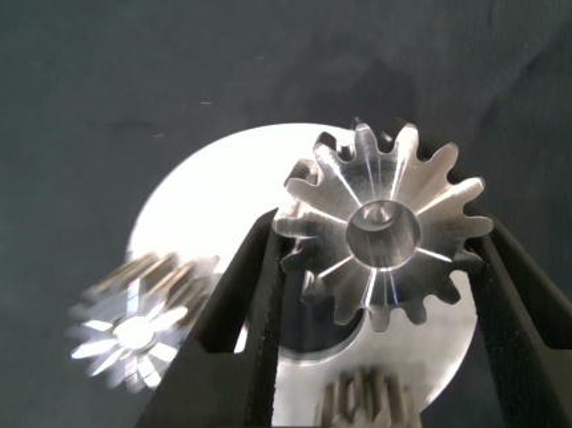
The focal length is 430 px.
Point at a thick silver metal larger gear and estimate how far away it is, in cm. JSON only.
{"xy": [370, 261], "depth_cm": 9.9}
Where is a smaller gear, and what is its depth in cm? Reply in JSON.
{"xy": [367, 407], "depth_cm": 15.2}
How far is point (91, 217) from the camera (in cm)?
16.8
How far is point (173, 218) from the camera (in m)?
0.152
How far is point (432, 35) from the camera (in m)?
0.146
